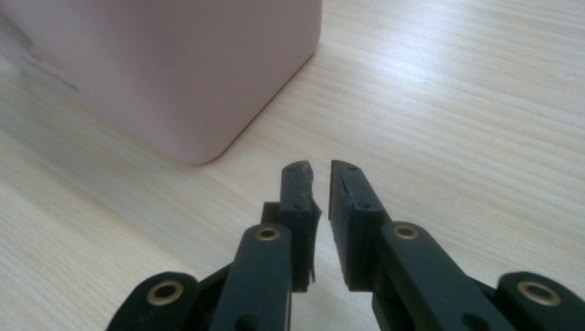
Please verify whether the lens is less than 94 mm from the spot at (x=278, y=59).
no
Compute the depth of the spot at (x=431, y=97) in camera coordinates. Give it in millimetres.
206 mm or so.
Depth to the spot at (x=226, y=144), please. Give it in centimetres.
The spot at (x=226, y=144) sits about 19.3 cm away.
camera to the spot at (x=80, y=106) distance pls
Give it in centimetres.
Close to 21.8 cm.
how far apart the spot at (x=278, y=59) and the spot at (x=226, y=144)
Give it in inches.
I'd say 2.6 in.
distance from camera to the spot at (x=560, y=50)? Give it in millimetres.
Depth: 224 mm.
